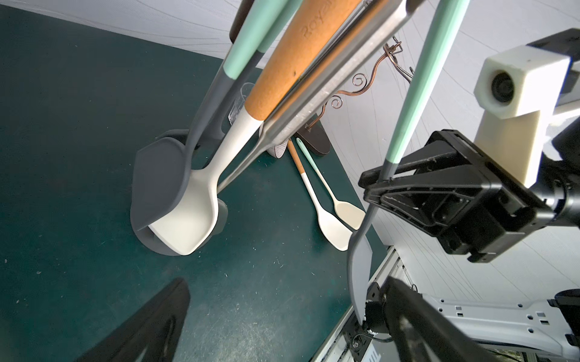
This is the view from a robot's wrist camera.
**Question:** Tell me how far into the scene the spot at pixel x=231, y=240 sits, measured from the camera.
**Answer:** 38.6 cm from the camera.

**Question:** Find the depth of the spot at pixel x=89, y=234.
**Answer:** 27.1 cm or so.

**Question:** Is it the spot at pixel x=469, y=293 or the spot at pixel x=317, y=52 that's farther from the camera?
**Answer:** The spot at pixel x=469, y=293 is the more distant one.

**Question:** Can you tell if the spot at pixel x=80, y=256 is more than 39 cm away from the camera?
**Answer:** No

